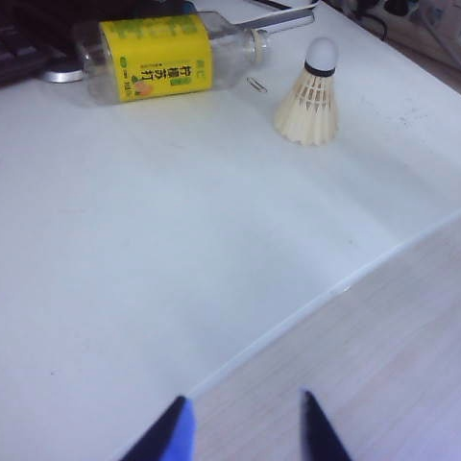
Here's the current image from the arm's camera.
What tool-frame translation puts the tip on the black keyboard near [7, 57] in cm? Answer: It needs 22.7 cm to the left, 3.1 cm up and 31.9 cm forward.
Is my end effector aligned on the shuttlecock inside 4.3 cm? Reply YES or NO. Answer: YES
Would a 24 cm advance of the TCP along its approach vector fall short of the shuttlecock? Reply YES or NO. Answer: YES
